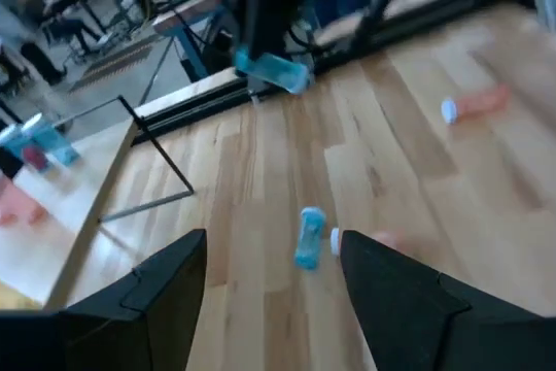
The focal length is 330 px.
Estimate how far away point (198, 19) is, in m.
1.47
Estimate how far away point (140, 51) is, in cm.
431.6
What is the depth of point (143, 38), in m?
4.64
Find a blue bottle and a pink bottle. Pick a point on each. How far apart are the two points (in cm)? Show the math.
Blue bottle: pixel (313, 216), depth ≈ 35.6 cm
Pink bottle: pixel (13, 202), depth ≈ 33.0 cm
Difference in the image plane ≈ 30.4 cm
Depth difference = 35.6 - 33.0 = 2.6 cm
Total distance = √(difference in the image plane² + depth difference²) = √(30.4² + 2.6²) = 30.5 cm
